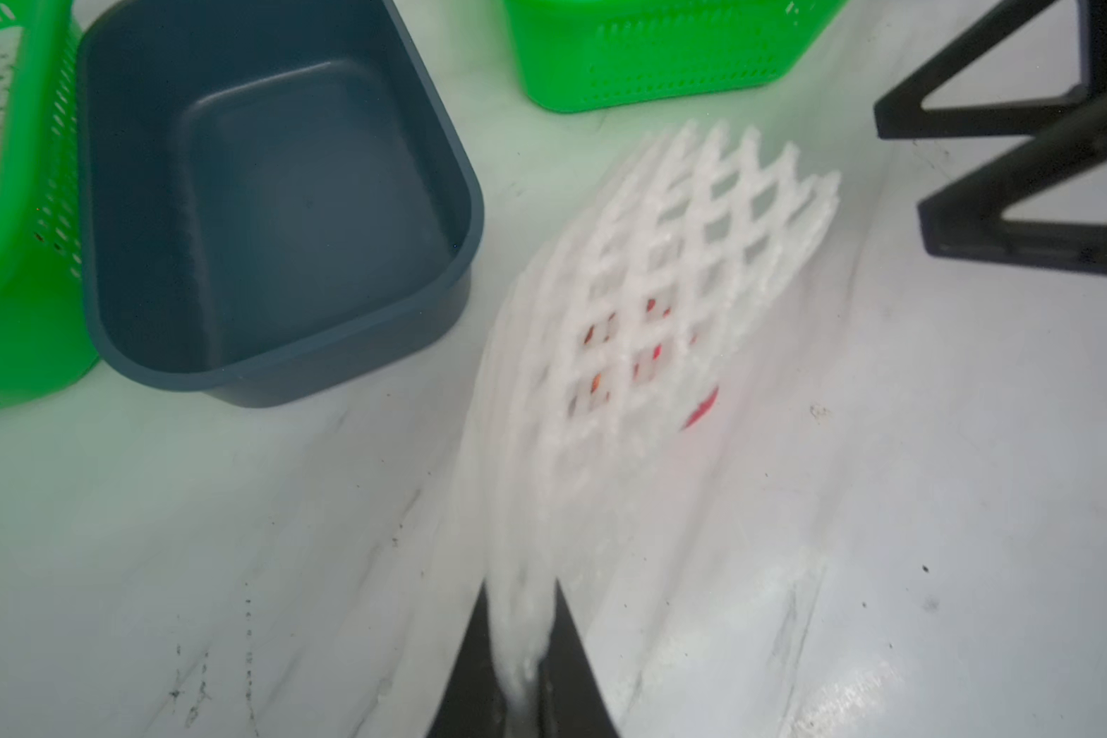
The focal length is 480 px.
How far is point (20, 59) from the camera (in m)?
0.194
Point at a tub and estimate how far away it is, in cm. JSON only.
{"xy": [320, 206], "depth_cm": 28.0}
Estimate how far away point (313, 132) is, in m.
0.303
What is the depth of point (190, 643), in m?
0.193
